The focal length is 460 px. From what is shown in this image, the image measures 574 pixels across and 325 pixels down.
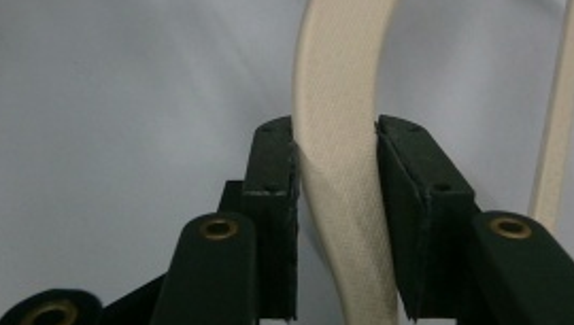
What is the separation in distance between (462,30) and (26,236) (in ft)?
0.461

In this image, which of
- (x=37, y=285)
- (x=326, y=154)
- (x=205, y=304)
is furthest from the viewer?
(x=37, y=285)

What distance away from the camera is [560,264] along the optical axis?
0.056 m

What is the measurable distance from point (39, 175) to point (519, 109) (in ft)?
0.452

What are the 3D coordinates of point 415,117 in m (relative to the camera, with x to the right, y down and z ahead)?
(0.038, -0.013, 0.133)

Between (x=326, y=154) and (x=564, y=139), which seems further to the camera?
(x=564, y=139)

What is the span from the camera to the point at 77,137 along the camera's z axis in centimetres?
13.1

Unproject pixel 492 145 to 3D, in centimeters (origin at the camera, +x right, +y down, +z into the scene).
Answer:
(5.8, -0.5, 13.0)

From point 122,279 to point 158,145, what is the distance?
0.121 ft

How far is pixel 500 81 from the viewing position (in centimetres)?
13.9

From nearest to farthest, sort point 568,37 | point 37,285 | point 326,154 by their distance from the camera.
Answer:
point 326,154 → point 37,285 → point 568,37

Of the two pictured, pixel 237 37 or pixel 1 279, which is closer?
pixel 1 279

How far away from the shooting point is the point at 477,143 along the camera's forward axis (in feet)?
0.427

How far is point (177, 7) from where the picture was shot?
15.2 centimetres

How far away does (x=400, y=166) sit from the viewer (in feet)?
0.246

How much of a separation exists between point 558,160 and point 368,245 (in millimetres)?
78

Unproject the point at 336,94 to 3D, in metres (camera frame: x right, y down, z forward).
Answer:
(0.009, -0.012, 0.082)

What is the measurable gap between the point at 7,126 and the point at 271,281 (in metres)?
0.103

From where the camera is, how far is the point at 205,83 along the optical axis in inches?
5.46

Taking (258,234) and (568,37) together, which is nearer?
(258,234)

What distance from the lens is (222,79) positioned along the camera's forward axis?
0.139 m

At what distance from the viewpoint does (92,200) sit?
0.405 ft
